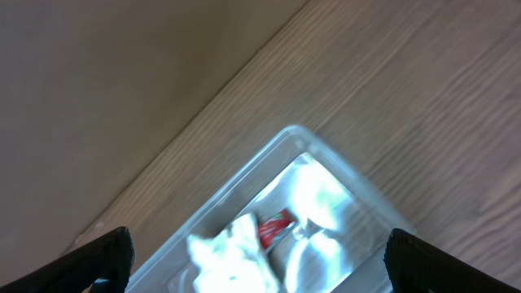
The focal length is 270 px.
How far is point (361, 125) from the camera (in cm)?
36.8
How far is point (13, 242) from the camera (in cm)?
37.0
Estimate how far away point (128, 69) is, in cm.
30.7
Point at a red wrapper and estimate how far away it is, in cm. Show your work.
Location: (273, 226)
Opposite edges: (259, 241), (288, 212)
Size in the image = sqrt((288 - 259)^2 + (241 - 212)^2) = 41 px
Actual size: about 5.7 cm
Depth = focal length * actual size / size in the image = 270 * 5.7 / 41 = 37.5 cm
